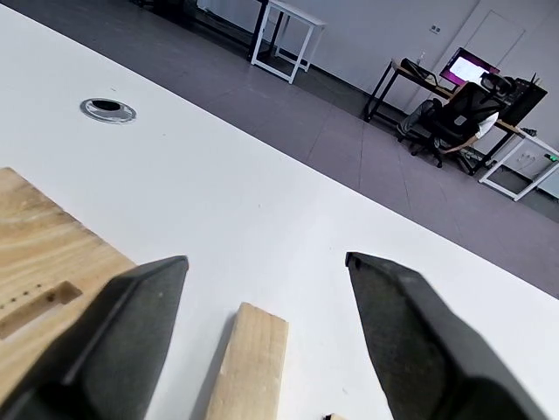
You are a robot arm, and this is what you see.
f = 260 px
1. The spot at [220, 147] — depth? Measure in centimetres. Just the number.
33.7
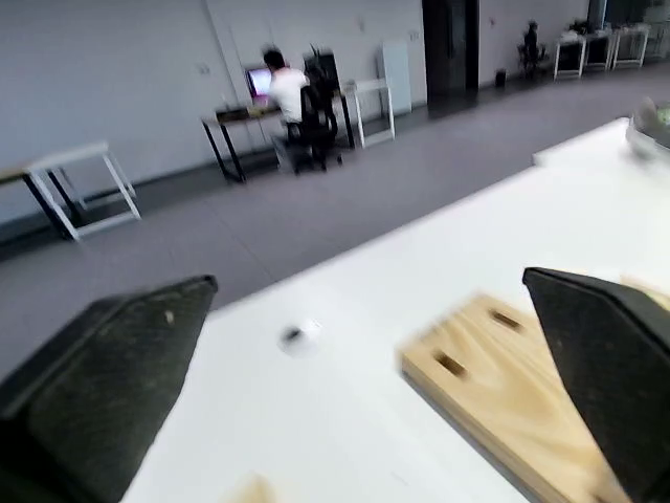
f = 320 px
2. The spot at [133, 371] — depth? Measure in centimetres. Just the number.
6.0
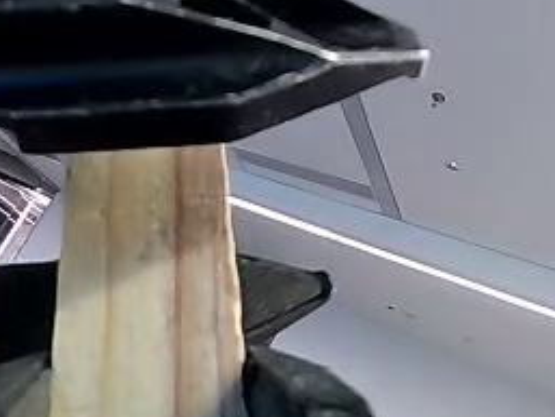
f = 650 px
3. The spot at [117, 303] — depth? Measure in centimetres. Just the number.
9.4
